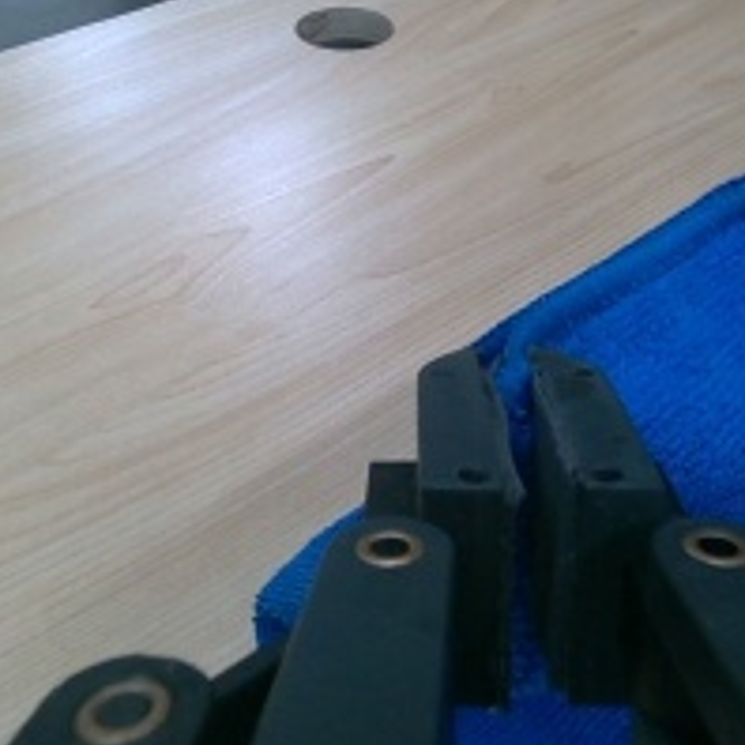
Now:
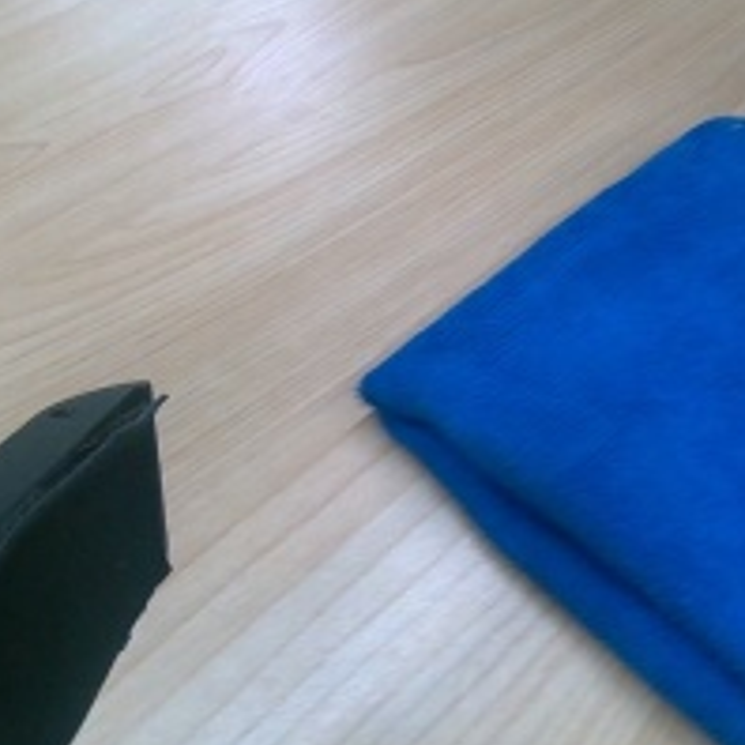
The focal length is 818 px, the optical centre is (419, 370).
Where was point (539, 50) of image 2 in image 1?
[515, 262]
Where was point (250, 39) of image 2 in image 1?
[210, 247]
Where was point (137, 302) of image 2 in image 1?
[49, 558]
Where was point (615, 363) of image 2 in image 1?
hidden
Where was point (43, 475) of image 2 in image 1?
on the gripper
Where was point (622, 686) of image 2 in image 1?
out of view
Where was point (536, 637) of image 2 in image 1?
out of view
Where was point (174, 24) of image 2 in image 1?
[133, 229]
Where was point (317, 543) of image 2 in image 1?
out of view
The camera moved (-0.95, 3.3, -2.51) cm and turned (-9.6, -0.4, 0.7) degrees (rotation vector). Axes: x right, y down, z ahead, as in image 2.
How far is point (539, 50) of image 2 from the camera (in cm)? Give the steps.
Match in image 1: (515, 262)
Lens distortion: small
With the camera's turn undone = (515, 262) rotated by (9.6, 0.4, -0.7) degrees = (522, 117)
Parallax in y = 117 − 50 = 67 px
Pixels from centre = 117 − 370 = -253 px
Depth = (focal length × move down − pixels from centre × move ahead) ÷ parallax = (818 × 3.3 − (-253) × (-2.51)) ÷ 67 = (2699.4 − 635.03) ÷ 67 = 2064.37 ÷ 67 = 30.8 cm
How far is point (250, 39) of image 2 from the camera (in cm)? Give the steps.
Match in image 1: (210, 247)
Lens distortion: small
With the camera's turn undone = (210, 247) rotated by (9.6, 0.4, -0.7) degrees = (205, 105)
Parallax in y = 105 − 39 = 66 px
Pixels from centre = 105 − 370 = -265 px
Depth = (focal length × move down − pixels from centre × move ahead) ÷ parallax = (818 × 3.3 − (-265) × (-2.51)) ÷ 66 = (2699.4 − 665.15) ÷ 66 = 2034.25 ÷ 66 = 30.8 cm
